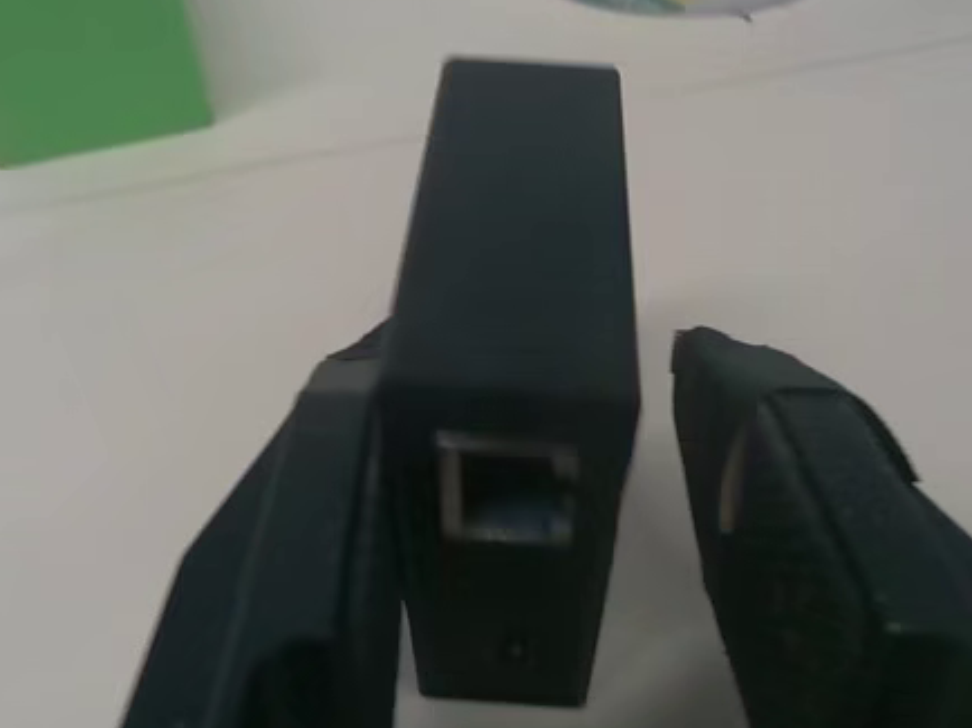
Q1. Set the gripper width for the small black box: how wide is it? Roughly is fine.
A1. 2 centimeters

Q2. Guess the length of the small black box. Roughly is fine.
A2. 7 centimeters

